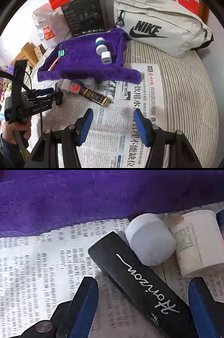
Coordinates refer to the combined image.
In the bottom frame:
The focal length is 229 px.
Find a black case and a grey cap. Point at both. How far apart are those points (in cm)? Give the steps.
Black case: at (143, 291), depth ≈ 11.8 cm
Grey cap: at (150, 240), depth ≈ 12.1 cm
Difference in the image plane ≈ 2.7 cm
Depth difference = 12.1 − 11.8 = 0.3 cm
Distance = √(difference in the image plane² + depth difference²) = √(2.7² + 0.3²) = 2.7 cm
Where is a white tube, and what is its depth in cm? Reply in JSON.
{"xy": [199, 241], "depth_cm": 11.7}
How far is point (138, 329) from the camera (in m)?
0.118
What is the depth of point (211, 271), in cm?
13.0
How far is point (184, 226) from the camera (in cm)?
12.2
